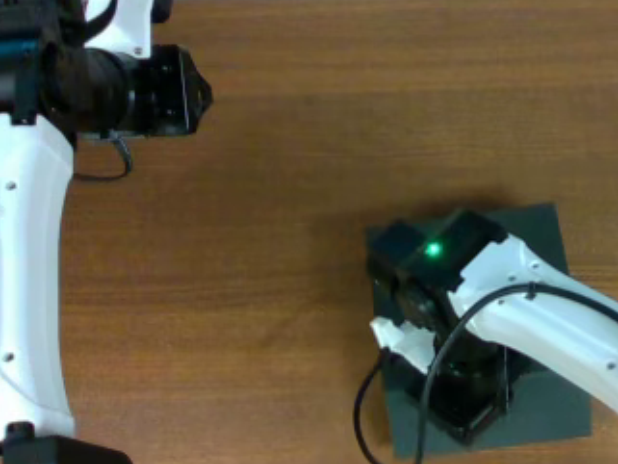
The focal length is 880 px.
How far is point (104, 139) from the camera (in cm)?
67.6
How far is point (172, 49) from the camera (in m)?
0.649
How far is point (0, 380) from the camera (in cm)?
43.4
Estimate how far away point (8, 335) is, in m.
0.442
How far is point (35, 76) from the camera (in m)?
0.484
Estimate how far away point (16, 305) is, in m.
0.448
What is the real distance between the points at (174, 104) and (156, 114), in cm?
1.7
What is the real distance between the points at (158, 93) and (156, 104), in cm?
0.9
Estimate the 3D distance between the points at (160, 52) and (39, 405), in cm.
31.3
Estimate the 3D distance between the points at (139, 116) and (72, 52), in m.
0.124
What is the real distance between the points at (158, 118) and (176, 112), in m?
0.015
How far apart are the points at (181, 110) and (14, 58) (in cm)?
17.3
